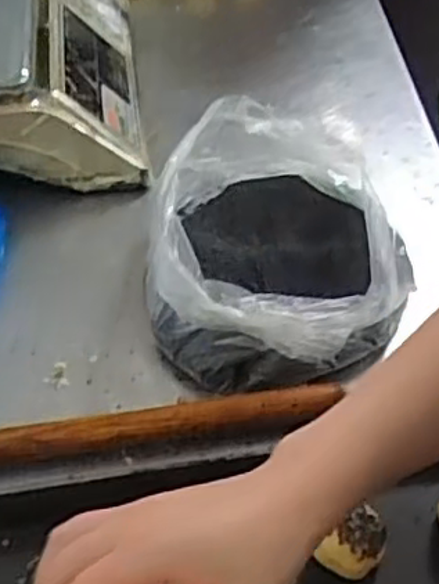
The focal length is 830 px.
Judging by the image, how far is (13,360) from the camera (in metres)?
0.651

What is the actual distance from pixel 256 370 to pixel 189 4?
638 mm

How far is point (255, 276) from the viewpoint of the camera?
0.686m

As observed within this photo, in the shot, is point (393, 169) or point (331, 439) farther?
point (393, 169)

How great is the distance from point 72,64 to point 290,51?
0.325 metres

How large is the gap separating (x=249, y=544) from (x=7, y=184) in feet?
1.580

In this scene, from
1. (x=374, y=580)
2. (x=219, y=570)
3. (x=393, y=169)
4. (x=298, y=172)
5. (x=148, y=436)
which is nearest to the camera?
(x=219, y=570)

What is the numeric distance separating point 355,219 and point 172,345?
20.1 centimetres

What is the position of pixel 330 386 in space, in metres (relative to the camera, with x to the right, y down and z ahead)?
(0.081, 0.069, 0.608)

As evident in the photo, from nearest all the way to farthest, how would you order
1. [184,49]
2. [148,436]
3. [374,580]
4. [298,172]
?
[374,580] → [148,436] → [298,172] → [184,49]

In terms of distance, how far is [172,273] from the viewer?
0.569 metres

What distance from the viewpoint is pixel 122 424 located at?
58.9 centimetres

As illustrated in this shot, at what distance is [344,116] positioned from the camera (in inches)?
35.02

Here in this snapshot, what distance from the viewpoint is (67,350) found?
667 millimetres

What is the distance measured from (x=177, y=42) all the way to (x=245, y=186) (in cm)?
39.2

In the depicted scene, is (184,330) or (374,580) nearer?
(374,580)

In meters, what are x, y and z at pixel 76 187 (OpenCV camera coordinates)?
(-0.132, -0.098, 0.782)

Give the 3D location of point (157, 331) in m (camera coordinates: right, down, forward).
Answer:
(-0.048, 0.030, 0.656)

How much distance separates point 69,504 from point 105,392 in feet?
0.329

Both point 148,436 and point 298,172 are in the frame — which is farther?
point 298,172

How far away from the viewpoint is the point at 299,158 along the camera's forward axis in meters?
0.741

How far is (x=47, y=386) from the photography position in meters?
0.640

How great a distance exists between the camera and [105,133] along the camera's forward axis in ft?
2.494
